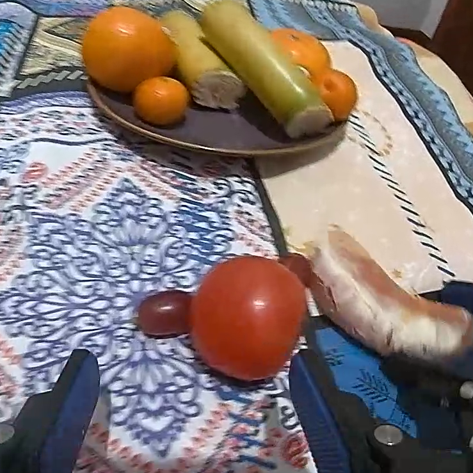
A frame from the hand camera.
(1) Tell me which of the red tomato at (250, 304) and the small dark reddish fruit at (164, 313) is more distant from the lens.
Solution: The small dark reddish fruit
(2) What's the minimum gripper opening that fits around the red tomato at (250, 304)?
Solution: Roughly 4.4 centimeters
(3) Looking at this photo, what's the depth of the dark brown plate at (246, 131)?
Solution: Roughly 25.2 centimeters
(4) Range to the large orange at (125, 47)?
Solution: Roughly 22.1 centimeters
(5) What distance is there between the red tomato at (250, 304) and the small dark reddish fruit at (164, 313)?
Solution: Roughly 4.3 centimeters
